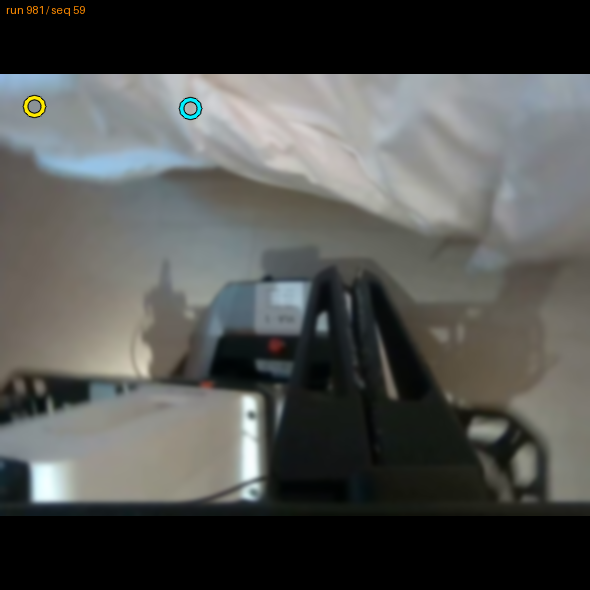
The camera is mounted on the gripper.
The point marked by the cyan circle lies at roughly 16.7 inches from the camera.
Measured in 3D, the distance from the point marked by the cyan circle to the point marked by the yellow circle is 15.3 inches.
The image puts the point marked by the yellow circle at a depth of 25.6 inches.
